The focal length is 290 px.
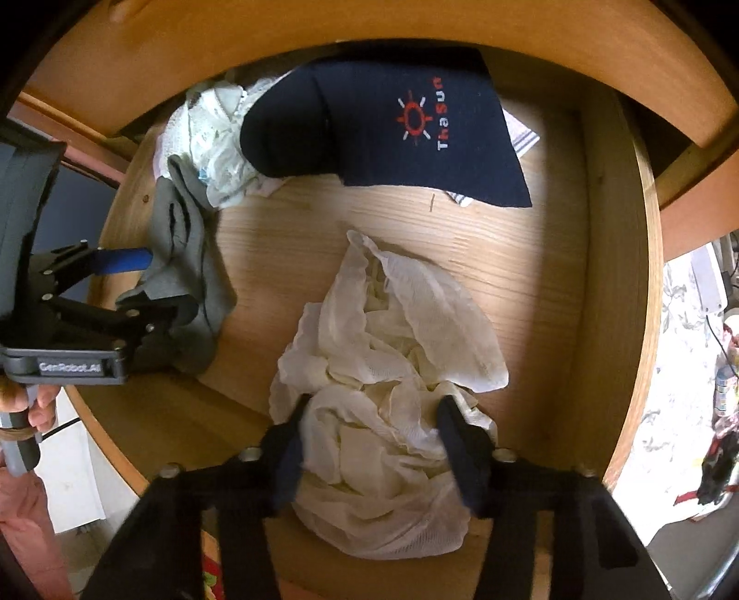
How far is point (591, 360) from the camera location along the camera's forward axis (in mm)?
108

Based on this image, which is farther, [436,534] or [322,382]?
[322,382]

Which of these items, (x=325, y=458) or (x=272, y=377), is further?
(x=272, y=377)

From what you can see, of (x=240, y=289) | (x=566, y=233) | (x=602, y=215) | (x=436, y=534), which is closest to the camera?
(x=436, y=534)

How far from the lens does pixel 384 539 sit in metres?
0.092

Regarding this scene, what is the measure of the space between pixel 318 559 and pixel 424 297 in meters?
0.126

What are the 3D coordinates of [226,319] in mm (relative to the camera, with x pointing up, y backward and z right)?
(3, -175, -101)

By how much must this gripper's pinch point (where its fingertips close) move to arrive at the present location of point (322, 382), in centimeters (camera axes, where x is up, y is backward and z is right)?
(1.0, 0.5, -2.4)

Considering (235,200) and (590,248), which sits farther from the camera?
(235,200)

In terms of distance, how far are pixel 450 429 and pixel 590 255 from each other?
0.129 metres

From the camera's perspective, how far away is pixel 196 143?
0.414 ft

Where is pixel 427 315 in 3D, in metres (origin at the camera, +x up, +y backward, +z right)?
(0.004, -0.125, 0.024)

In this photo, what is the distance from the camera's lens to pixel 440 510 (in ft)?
0.314

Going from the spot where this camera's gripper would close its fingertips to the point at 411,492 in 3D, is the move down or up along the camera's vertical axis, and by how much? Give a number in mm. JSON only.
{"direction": "down", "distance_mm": 33}

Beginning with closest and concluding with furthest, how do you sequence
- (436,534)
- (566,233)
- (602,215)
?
(436,534) < (602,215) < (566,233)

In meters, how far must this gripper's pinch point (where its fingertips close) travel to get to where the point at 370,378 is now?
0.018

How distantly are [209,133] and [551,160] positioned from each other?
0.218 meters

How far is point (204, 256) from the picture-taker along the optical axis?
0.533 feet

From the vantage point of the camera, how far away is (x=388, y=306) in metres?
0.132

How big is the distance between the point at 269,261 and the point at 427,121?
0.127m

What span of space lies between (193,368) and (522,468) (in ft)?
0.655

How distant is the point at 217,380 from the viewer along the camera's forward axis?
0.571 ft

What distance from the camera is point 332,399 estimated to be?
0.383 feet

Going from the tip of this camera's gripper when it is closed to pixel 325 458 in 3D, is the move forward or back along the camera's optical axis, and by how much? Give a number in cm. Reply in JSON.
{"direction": "back", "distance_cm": 2.0}

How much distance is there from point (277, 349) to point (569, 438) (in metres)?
0.171

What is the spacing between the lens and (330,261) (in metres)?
0.163

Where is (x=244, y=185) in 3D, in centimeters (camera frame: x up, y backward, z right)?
(9.0, -15.5, -8.4)
